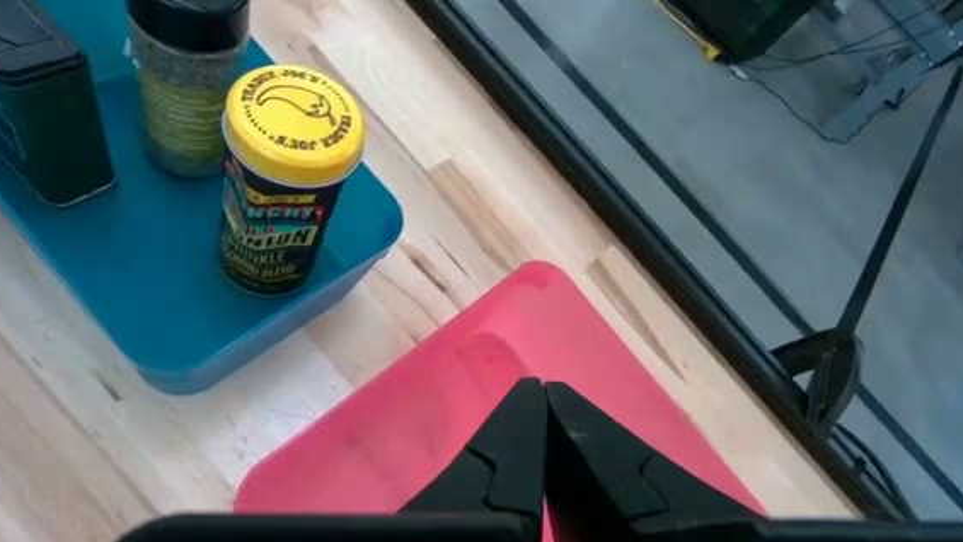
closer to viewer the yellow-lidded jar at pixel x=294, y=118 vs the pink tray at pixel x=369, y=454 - the yellow-lidded jar
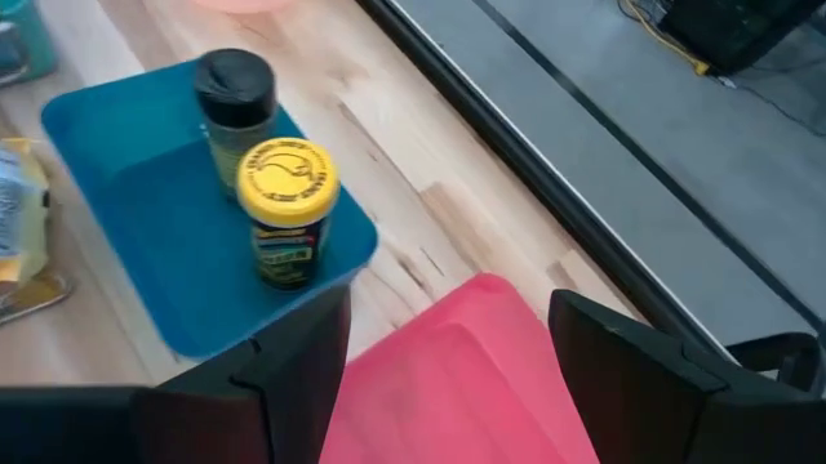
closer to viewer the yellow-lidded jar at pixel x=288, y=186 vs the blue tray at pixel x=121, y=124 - the yellow-lidded jar
